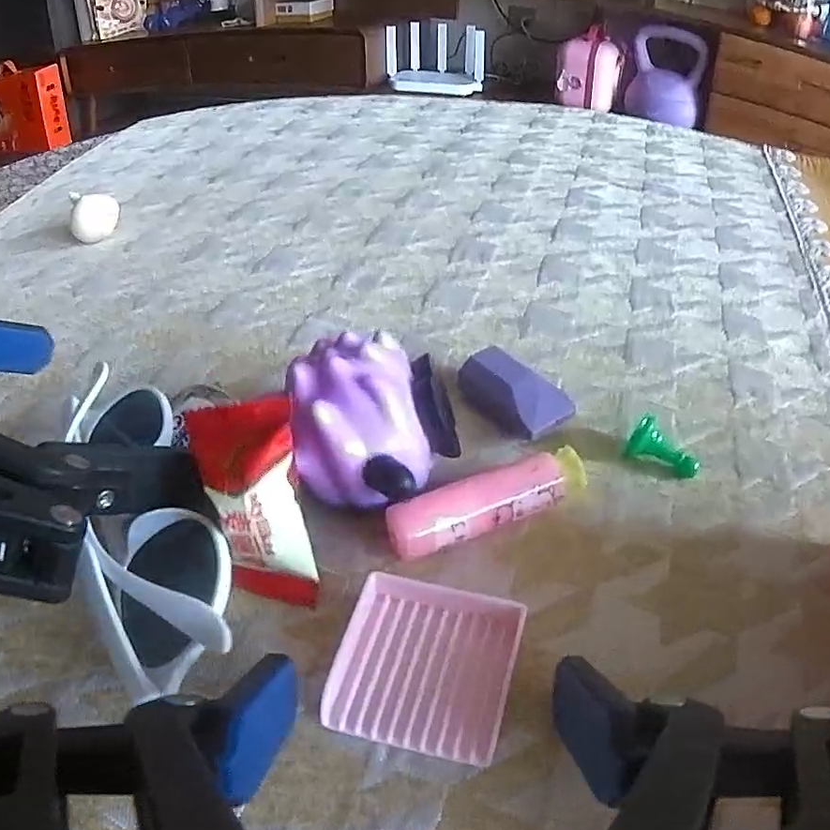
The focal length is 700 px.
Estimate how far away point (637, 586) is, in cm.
19.1
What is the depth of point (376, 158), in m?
0.404
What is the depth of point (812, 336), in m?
0.281
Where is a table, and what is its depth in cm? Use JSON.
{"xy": [537, 262], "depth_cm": 31.3}
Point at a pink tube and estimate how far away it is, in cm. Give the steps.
Pixel: (481, 505)
Opposite edges: (475, 474), (496, 527)
Size in the image = sqrt((496 - 475)^2 + (527 - 474)^2) = 57 px
Physical size ≈ 1.6 cm
Distance = focal length * physical size / size in the image = 700 * 1.6 / 57 = 19.6 cm
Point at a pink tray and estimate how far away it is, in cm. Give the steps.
Pixel: (419, 677)
Opposite edges: (338, 647), (509, 688)
Size in the image = sqrt((509 - 338)^2 + (688 - 647)^2) = 176 px
Physical size ≈ 4.4 cm
Distance = focal length * physical size / size in the image = 700 * 4.4 / 176 = 17.5 cm
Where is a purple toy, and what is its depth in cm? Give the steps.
Pixel: (354, 420)
Opposite edges: (333, 337), (376, 507)
Size in the image = sqrt((376 - 333)^2 + (507 - 337)^2) = 175 px
Physical size ≈ 4.8 cm
Distance = focal length * physical size / size in the image = 700 * 4.8 / 175 = 19.2 cm
